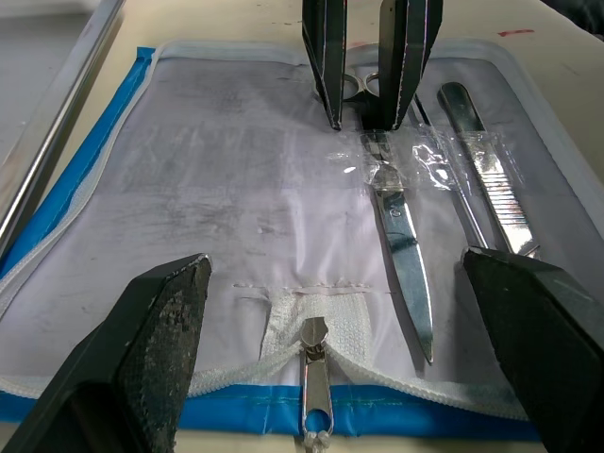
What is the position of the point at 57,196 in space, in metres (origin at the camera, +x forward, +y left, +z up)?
(0.120, 0.081, 0.010)

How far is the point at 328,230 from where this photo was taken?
10.5 centimetres

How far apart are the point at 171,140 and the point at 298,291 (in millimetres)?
79

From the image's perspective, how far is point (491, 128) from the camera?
0.442ft

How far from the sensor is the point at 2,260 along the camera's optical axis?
10.5 centimetres

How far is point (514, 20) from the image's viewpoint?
0.702 ft

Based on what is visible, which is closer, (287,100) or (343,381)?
(343,381)

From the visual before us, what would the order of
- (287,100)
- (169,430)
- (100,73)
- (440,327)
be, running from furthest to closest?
1. (100,73)
2. (287,100)
3. (440,327)
4. (169,430)

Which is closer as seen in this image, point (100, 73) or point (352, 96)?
point (352, 96)

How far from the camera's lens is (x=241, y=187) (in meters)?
0.118

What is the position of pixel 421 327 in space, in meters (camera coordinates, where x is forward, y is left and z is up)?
(0.088, -0.028, -0.024)

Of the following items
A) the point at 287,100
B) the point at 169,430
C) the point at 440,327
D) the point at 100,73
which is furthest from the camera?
the point at 100,73

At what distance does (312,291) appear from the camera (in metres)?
0.093

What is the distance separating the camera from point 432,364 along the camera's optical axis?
0.083 m

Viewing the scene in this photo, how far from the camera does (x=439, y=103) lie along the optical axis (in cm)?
14.8

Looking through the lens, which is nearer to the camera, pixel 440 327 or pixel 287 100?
pixel 440 327

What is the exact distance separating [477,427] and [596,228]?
0.067 meters

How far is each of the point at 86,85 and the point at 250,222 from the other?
0.130 meters

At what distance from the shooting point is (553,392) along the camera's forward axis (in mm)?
64

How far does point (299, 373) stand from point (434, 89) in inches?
5.05

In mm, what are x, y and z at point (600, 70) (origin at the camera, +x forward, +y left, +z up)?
(166, -136, 71)

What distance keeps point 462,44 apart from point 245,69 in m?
0.108

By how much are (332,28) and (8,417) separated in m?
0.142
